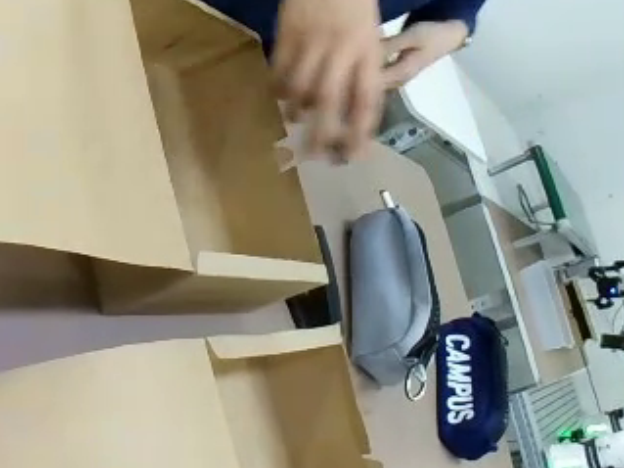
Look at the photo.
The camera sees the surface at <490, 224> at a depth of 2368 millimetres.
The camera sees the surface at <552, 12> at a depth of 2781 millimetres.
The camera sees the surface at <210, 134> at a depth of 648 millimetres.
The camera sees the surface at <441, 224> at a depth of 1218 millimetres.
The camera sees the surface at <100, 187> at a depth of 366 millimetres.
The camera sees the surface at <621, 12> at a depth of 2794 millimetres.
